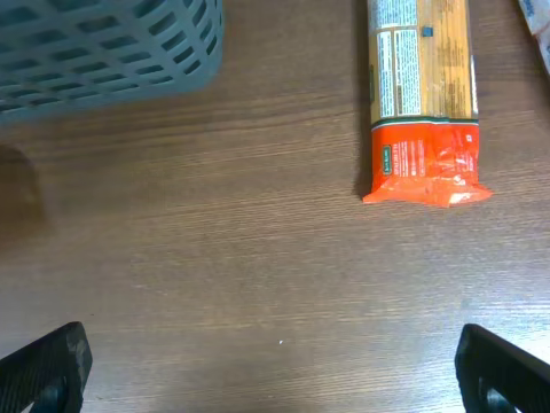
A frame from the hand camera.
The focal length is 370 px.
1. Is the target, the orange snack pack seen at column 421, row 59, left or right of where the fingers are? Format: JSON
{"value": "right"}
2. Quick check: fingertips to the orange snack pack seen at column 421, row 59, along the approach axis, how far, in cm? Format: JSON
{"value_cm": 26.0}
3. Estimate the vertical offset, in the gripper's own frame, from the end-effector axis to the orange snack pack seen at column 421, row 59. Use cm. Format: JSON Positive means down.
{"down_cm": -5.4}
